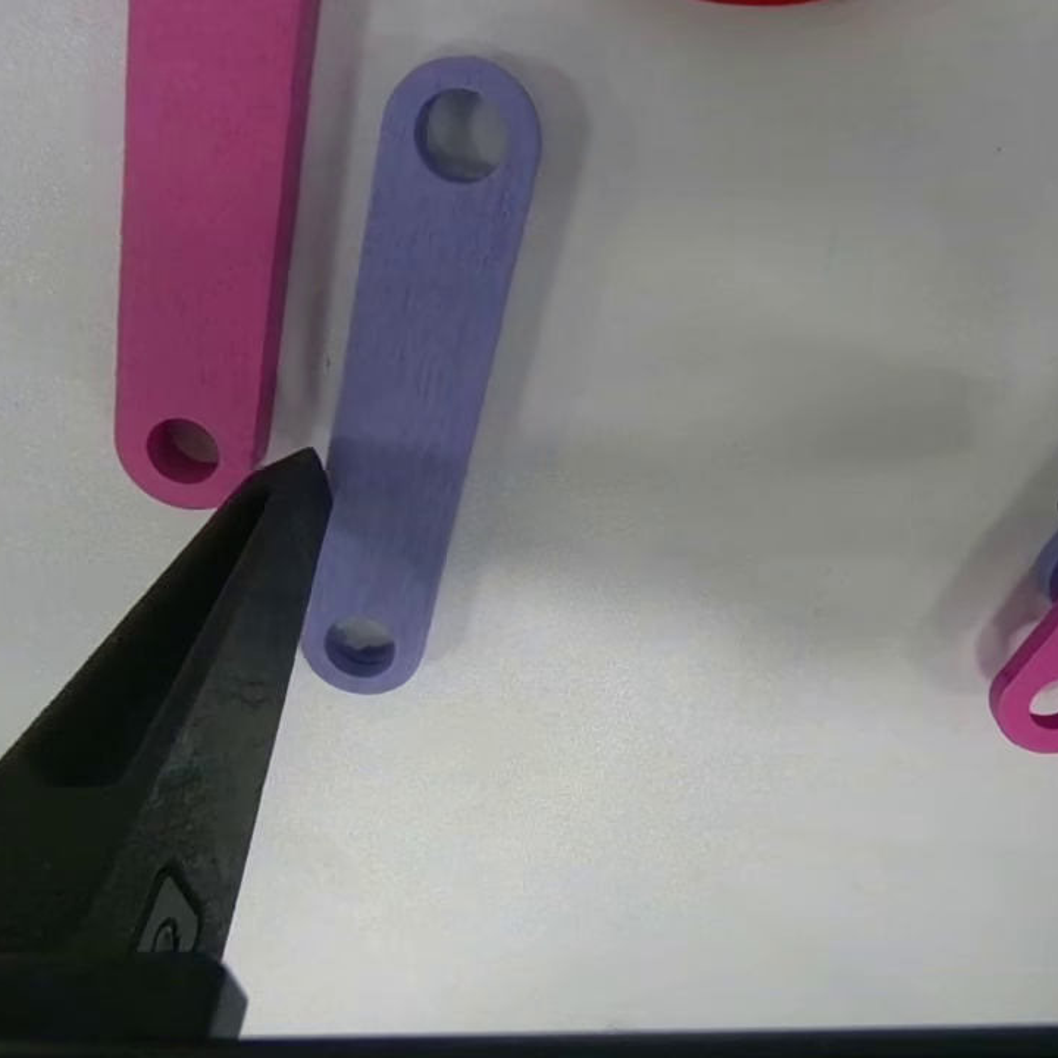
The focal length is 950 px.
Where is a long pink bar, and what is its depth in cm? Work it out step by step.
Position in the image: (219, 63)
Endpoints: (122, 248), (289, 255)
Size in pixels = √((289 - 122)² + (255 - 248)²) = 167 px
Physical size ≈ 1.9 cm
Depth = focal length × physical size / size in pixels = 950 × 1.9 / 167 = 10.8 cm
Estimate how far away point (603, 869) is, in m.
0.166
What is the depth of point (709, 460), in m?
0.133
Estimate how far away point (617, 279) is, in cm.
12.2
